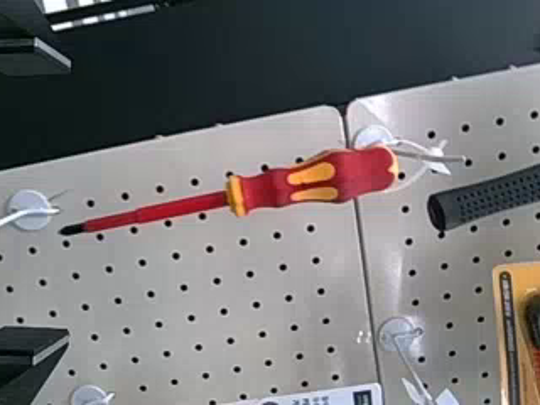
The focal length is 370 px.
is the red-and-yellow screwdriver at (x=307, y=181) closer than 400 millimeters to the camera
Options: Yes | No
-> Yes
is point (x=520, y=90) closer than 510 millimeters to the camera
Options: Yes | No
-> Yes
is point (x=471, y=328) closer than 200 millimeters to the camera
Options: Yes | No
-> No
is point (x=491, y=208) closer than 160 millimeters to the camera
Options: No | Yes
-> No
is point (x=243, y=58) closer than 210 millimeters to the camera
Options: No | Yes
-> No
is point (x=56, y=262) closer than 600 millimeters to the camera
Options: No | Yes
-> Yes
